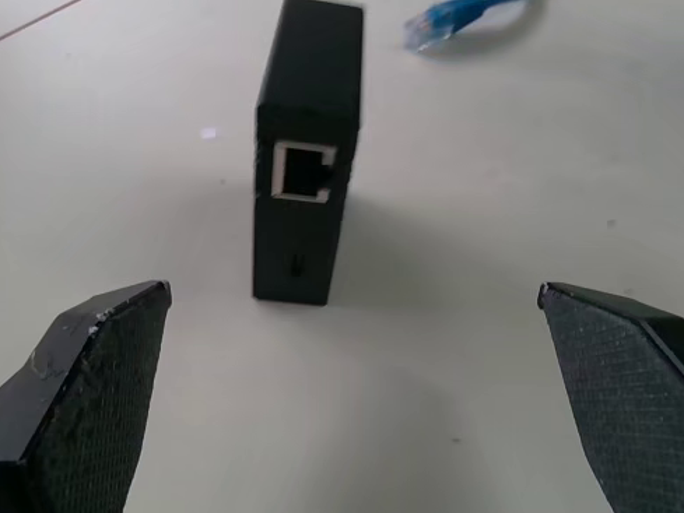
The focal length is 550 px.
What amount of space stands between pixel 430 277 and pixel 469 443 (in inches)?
1.81

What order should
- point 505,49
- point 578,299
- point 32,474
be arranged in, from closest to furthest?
point 32,474 < point 578,299 < point 505,49

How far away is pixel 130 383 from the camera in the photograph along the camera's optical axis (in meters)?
0.08

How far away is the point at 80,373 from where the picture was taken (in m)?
0.06

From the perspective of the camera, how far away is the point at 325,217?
0.377 ft

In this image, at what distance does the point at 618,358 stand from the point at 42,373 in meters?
0.08

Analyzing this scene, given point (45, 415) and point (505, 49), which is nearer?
point (45, 415)

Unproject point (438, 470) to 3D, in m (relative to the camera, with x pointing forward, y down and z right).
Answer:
(0.106, 0.041, 0.018)

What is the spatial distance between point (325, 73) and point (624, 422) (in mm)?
79

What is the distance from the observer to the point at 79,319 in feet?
0.24

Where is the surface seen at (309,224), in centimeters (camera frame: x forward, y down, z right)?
(11.6, -0.7, -0.7)

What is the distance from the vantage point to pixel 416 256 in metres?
0.15

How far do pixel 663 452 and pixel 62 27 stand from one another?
23.9 cm

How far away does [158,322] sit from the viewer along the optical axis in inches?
3.71

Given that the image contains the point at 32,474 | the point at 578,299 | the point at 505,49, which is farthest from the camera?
the point at 505,49

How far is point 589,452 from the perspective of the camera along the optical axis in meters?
0.09

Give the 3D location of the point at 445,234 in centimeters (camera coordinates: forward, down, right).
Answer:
(15.3, -0.6, 2.8)

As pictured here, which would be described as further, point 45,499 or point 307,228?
point 307,228

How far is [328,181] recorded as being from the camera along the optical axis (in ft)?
0.36

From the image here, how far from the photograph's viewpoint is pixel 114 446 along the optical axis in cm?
7.5

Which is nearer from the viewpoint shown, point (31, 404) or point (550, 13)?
point (31, 404)

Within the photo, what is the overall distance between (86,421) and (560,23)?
23.9 centimetres

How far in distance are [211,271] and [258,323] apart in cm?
2.0
